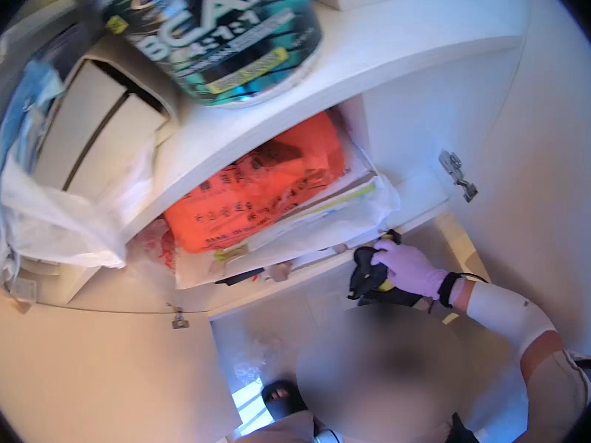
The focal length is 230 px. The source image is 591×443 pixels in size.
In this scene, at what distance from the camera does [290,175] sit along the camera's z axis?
31.0 centimetres

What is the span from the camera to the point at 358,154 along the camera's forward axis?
0.388m

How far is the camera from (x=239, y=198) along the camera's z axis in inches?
12.24

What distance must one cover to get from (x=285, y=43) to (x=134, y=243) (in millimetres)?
479

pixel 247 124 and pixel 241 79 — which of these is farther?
pixel 247 124

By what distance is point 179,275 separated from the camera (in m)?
0.458

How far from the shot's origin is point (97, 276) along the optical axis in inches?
14.23

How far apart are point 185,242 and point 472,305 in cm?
52.5

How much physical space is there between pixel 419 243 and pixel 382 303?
0.196 metres

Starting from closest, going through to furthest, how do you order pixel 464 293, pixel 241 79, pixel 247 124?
pixel 241 79, pixel 247 124, pixel 464 293

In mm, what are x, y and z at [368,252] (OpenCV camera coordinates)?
(162, 68, 485)

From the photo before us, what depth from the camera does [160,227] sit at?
42.1 cm

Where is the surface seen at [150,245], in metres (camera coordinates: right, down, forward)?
(-0.306, 0.050, 0.406)

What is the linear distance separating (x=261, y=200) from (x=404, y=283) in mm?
317

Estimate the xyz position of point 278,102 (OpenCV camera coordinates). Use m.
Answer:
(-0.009, -0.067, 0.117)

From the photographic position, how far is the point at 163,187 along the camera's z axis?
13.3 centimetres

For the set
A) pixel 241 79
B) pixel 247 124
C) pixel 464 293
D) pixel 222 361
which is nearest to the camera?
pixel 241 79

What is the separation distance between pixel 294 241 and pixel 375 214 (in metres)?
0.160

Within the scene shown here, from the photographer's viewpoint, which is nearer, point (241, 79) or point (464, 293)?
point (241, 79)

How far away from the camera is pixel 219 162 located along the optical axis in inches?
5.20

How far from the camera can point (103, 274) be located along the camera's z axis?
36.7 centimetres

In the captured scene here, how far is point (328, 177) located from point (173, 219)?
0.894 feet
